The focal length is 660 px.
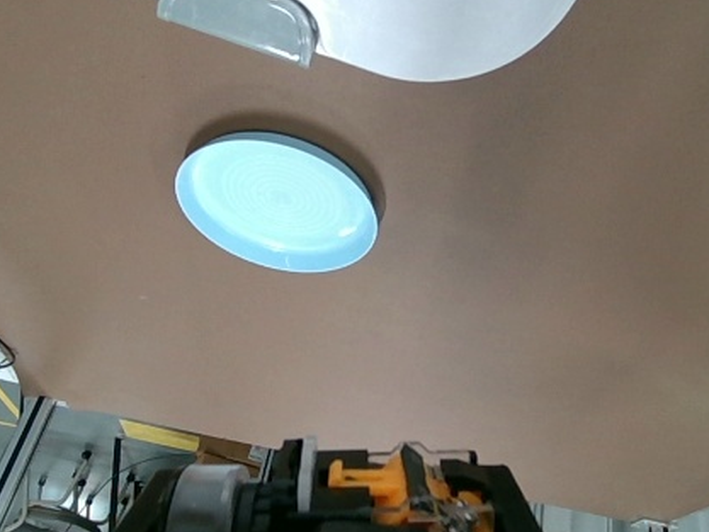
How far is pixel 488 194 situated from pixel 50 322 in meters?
0.68

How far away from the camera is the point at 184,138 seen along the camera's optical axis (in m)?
0.57

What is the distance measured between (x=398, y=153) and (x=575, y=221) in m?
0.17

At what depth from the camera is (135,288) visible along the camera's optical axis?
0.81m

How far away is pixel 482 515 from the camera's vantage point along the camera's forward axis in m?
0.13

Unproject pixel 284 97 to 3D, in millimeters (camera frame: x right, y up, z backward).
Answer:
(-53, 130, -506)

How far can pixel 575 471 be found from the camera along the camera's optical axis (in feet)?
3.50

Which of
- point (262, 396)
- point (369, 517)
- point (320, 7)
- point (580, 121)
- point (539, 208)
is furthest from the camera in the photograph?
point (262, 396)

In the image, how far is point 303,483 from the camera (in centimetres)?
13.2

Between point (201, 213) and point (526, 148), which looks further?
point (201, 213)

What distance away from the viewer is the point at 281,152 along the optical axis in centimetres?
54.5

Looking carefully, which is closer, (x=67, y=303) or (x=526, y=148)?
(x=526, y=148)

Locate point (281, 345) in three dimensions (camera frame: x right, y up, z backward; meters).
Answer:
(-0.095, -0.104, -0.868)

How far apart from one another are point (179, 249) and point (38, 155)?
0.547 ft

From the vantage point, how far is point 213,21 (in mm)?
264

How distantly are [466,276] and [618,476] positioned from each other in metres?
0.60

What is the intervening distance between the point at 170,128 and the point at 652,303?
48.3cm

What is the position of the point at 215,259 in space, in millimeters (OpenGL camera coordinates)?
(-151, 8, -720)

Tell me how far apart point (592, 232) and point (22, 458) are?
44.02 inches

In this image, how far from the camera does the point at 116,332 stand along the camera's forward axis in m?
0.92

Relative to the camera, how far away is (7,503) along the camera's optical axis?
121.0cm

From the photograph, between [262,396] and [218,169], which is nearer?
[218,169]

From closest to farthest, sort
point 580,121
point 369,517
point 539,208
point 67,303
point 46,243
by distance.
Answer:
point 369,517 → point 580,121 → point 539,208 → point 46,243 → point 67,303
